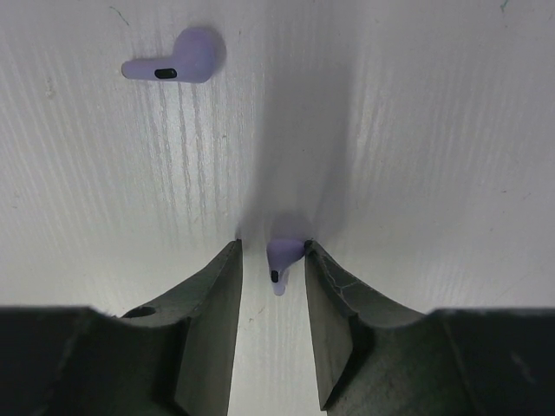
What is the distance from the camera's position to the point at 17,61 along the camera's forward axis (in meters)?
0.118

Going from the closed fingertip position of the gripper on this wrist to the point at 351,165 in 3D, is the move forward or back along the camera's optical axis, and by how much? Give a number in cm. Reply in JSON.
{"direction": "back", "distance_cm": 1.8}

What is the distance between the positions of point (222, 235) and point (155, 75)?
70 mm

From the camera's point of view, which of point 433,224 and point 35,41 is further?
point 433,224

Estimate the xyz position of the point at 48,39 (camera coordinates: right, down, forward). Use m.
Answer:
(-0.078, -0.058, 0.115)

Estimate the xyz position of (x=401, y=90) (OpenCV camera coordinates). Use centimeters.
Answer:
(4.3, -4.1, 11.8)

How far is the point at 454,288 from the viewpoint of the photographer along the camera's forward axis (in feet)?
0.520

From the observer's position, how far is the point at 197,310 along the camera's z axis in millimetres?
75

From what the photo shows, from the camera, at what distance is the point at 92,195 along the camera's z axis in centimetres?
14.3

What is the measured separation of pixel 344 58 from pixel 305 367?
161 mm

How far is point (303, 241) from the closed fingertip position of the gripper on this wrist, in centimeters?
1.3

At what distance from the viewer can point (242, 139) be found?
0.129 metres

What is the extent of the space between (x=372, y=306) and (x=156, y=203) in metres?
0.102

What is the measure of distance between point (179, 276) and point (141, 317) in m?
0.097

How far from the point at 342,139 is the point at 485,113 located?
51 mm

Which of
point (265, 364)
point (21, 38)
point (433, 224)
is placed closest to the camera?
point (21, 38)

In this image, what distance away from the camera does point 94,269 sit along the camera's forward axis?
16.3 centimetres

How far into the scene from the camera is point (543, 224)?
0.140m

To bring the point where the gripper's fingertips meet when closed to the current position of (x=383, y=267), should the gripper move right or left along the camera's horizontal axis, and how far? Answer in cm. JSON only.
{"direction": "right", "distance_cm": 5.0}

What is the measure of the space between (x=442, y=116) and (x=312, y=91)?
0.048m

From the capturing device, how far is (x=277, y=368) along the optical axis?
192 millimetres

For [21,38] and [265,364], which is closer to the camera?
[21,38]

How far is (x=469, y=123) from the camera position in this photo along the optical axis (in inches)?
4.80

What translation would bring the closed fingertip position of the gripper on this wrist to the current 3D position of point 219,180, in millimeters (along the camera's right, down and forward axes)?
(-22, -28, -12)

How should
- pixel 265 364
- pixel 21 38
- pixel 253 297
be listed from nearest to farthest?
pixel 21 38 → pixel 253 297 → pixel 265 364

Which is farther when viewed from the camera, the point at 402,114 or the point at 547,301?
the point at 547,301

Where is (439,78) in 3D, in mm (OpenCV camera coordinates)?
(55, -45, 115)
